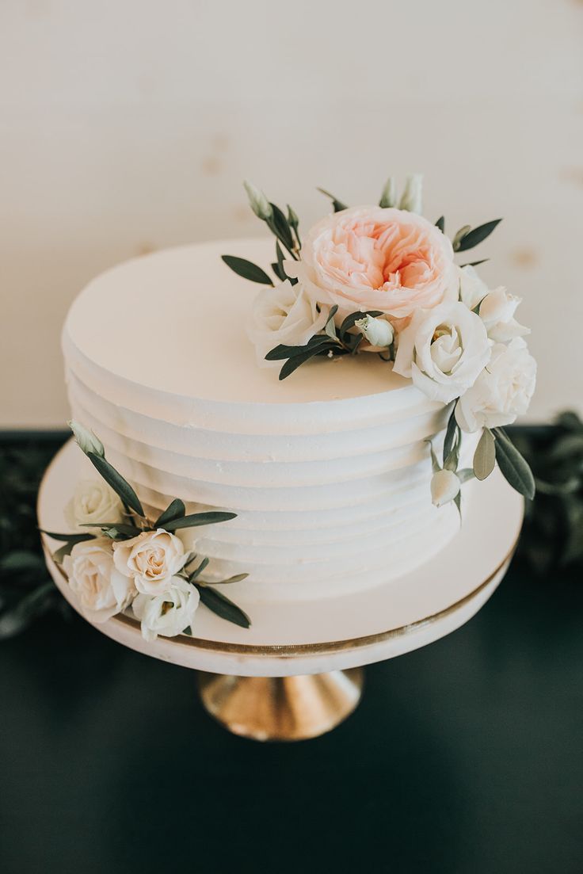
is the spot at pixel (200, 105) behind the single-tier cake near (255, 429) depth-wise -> yes
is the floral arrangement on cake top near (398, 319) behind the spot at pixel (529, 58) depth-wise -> no
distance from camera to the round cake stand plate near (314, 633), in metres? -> Close to 0.609 metres.
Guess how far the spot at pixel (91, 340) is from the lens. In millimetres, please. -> About 630 millimetres.
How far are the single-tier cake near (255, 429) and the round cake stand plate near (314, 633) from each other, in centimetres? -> Estimated: 13.3 centimetres.
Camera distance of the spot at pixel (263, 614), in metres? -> About 0.621 metres from the camera.
